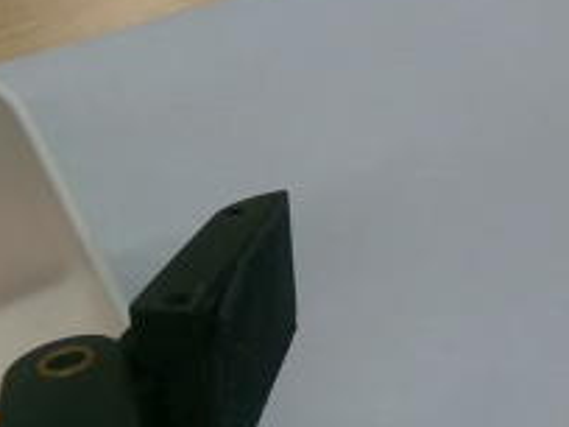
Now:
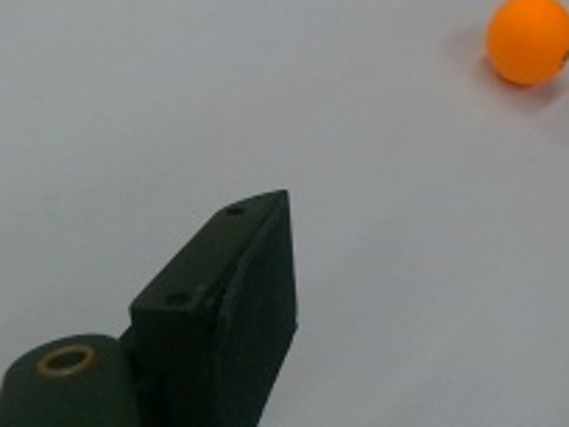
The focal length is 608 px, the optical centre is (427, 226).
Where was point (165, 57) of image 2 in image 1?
[529, 40]
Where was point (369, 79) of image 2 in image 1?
out of view
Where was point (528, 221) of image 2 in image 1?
out of view
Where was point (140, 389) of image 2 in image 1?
on the gripper
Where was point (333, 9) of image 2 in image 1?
out of view
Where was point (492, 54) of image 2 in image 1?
out of view
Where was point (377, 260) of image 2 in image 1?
out of view
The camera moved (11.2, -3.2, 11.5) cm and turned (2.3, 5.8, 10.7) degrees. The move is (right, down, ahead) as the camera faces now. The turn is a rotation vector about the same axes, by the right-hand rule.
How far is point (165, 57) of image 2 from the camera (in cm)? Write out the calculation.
In image 1: (529, 40)
Lens distortion: small
With the camera's turn undone = (529, 40) rotated by (-2.3, -5.8, -10.7) degrees = (433, 58)
Shift in x = 433 - 165 = 268 px
Pixels from centre = 433 - 427 = 6 px
Depth = (focal length × move right - pixels from centre × move ahead) / shift = (608 × 11.2 - 6 × 11.5) / 268 = (6809.6 - 69) / 268 = 6740.6 / 268 = 25.2 cm
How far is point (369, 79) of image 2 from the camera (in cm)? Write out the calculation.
In image 1: out of view, so can't triangulate
Depth by eye ≈ 26.8 cm
